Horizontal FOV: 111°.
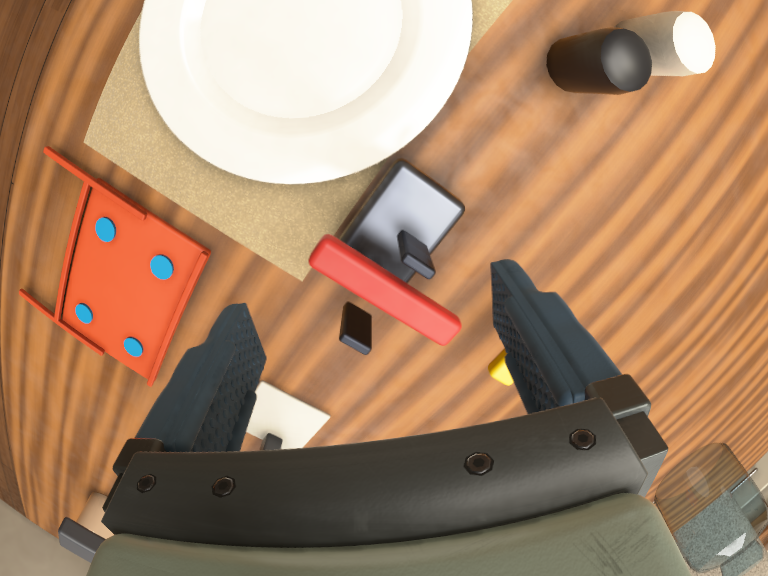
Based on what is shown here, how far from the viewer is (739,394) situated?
530 mm

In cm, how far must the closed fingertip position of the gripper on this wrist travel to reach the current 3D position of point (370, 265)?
15.5

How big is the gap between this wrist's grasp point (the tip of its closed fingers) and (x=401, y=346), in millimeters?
295

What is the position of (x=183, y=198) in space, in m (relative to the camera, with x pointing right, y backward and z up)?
(-0.202, -0.358, 0.090)

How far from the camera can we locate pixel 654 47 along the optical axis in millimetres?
235

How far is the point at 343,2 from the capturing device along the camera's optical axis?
279mm

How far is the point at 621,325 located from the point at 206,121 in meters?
0.52

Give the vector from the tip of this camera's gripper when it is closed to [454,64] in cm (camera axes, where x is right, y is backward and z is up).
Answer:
(6.4, -14.1, 19.8)

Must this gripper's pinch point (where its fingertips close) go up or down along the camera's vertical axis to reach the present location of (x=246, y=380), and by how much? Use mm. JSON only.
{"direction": "down", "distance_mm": 24}

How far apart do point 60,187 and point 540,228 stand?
1.763 ft

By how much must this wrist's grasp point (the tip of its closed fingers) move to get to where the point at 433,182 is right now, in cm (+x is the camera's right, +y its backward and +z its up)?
(4.8, -18.3, 10.2)

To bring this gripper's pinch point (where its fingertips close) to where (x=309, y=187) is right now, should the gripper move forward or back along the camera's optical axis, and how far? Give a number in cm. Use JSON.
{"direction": "forward", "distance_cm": 20.6}

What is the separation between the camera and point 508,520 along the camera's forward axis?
4.8cm

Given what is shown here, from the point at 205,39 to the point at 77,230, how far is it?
0.830ft

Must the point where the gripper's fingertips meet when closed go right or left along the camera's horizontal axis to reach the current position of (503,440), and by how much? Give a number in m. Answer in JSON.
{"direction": "right", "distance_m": 0.025}

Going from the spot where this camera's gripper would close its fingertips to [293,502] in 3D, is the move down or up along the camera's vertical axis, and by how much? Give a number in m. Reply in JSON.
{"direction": "down", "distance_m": 0.024}

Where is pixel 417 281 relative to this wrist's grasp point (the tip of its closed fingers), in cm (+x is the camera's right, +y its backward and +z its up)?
(3.9, -25.3, 1.7)

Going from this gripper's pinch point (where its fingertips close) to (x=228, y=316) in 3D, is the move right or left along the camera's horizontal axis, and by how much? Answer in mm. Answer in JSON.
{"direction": "left", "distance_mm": 53}

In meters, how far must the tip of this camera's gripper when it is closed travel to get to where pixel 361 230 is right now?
0.21

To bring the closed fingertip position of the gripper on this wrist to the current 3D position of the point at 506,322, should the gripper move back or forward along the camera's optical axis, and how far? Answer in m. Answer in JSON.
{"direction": "back", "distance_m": 0.023}
